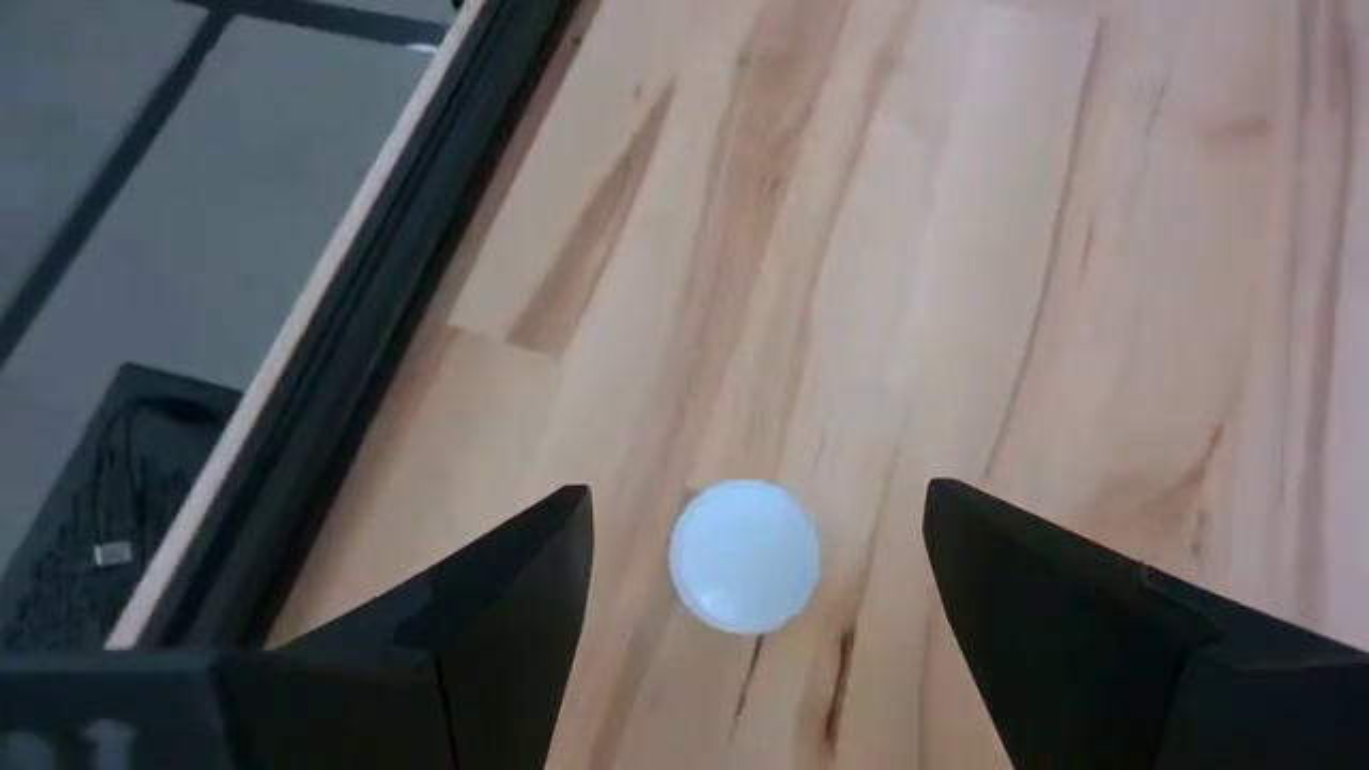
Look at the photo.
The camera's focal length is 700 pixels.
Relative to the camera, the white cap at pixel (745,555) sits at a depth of 12 centimetres.
